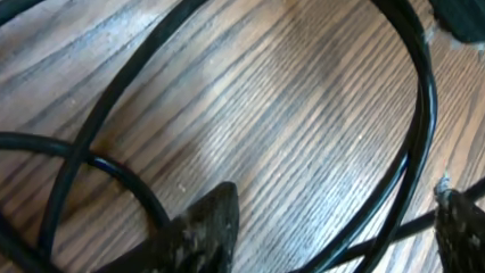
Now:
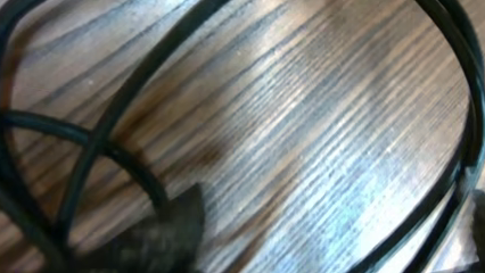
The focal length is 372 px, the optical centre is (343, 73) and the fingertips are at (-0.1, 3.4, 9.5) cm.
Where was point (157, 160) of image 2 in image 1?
[145, 168]
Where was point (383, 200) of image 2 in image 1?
[360, 185]
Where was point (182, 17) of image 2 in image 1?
[155, 28]
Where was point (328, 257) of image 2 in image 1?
[315, 244]
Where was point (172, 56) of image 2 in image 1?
[150, 66]
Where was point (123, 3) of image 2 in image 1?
[97, 26]
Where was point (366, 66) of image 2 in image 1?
[330, 63]
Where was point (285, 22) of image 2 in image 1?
[251, 30]
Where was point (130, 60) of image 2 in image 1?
[109, 78]
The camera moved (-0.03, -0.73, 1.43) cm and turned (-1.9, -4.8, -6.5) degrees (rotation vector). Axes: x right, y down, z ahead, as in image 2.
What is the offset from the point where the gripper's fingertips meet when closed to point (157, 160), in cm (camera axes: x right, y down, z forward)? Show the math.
In image 1: (145, 168)
Lens distortion: small
With the camera's turn undone = (145, 168) rotated by (1.9, 4.8, 6.5) degrees = (176, 131)
Shift in y = 131 - 160 = -29 px
Pixels from centre = 131 - 73 = 58 px
Depth = (focal length * move down - pixels from centre * move ahead) / shift = (372 * (-0.73) - 58 * 1.43) / (-29) = (-271.56 - 82.94) / (-29) = -354.5 / (-29) = 12.2 cm
Right of the camera = (x - centre x) * depth / focal length = (157 - 343) * 12.2 / 372 = -6.1 cm
Down from the camera = (y - centre y) * depth / focal length = (160 - 73) * 12.2 / 372 = 2.9 cm
From the fingertips = (right, down, depth) - fingertips = (-6.1, 2.9, 12.2) - (-0.1, 3.4, 9.5) = (-6.0, -0.5, 2.7) cm
Would the fingertips close on that exact spot? no
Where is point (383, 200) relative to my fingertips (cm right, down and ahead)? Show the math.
In image 1: (360, 185)
Lens distortion: small
With the camera's turn undone = (360, 185) rotated by (1.9, 4.8, 6.5) degrees = (379, 175)
Shift in y = 175 - 200 = -25 px
Pixels from centre = 175 - 73 = 102 px
Depth = (focal length * move down - pixels from centre * move ahead) / shift = (372 * (-0.73) - 102 * 1.43) / (-25) = (-271.56 - 145.86) / (-25) = -417.42 / (-25) = 16.7 cm
Right of the camera = (x - centre x) * depth / focal length = (383 - 343) * 16.7 / 372 = 1.8 cm
Down from the camera = (y - centre y) * depth / focal length = (200 - 73) * 16.7 / 372 = 5.7 cm
From the fingertips = (right, down, depth) - fingertips = (1.8, 5.7, 16.7) - (-0.1, 3.4, 9.5) = (1.9, 2.3, 7.2) cm
Would the fingertips close on that exact spot? no
